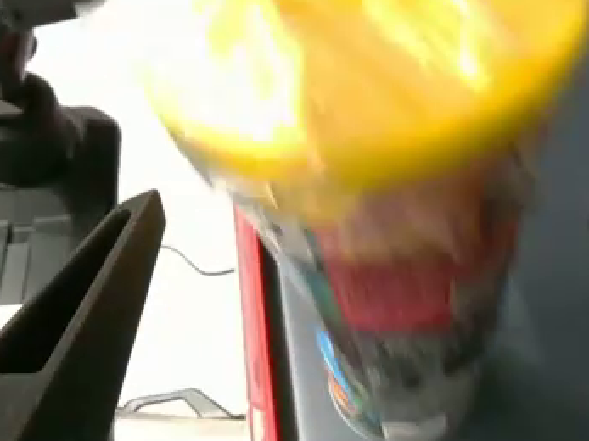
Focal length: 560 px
Question: For this image, is pixel column 357, row 124 less than 14 cm away from the camera? Write 1 for yes and 0 for no.
Answer: 1

Question: Pixel column 213, row 368: less than 70 cm from camera? Write 1 for yes and 0 for no.
Answer: 0

Question: quick q: pixel column 296, row 228 under 4 cm from the cam? Write 1 for yes and 0 for no.
Answer: 0

Question: Need the closer of pixel column 579, row 279 and pixel column 415, row 297 to the camera. Tell me briefly.
Answer: Going with pixel column 415, row 297.

Question: Would pixel column 192, row 311 be more than 86 cm from the camera in this shot? Write 1 for yes and 0 for no.
Answer: 1

Question: Can you tell how far pixel column 270, row 24 is from the camera? Tell me briefly.
Answer: It's roughly 7.4 cm from the lens.

